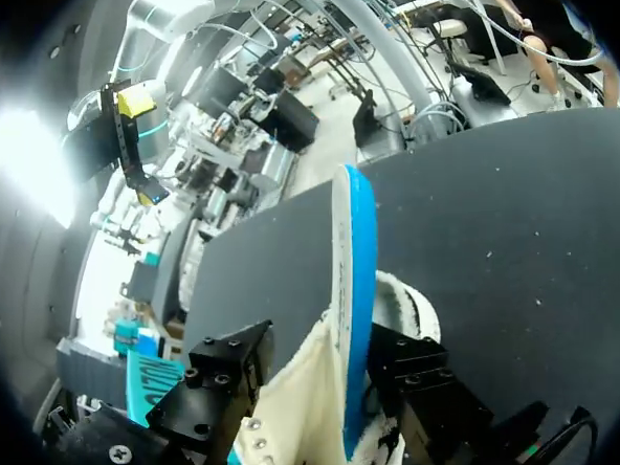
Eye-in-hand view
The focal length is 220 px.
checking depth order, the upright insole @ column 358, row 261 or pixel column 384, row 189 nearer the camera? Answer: The upright insole @ column 358, row 261
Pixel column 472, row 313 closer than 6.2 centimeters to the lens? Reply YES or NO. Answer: NO
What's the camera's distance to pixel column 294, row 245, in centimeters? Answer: 29 centimeters
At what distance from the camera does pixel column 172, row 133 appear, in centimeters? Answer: 141 centimeters
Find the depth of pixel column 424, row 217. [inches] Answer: 7 inches
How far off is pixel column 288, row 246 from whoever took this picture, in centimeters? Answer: 30 centimeters
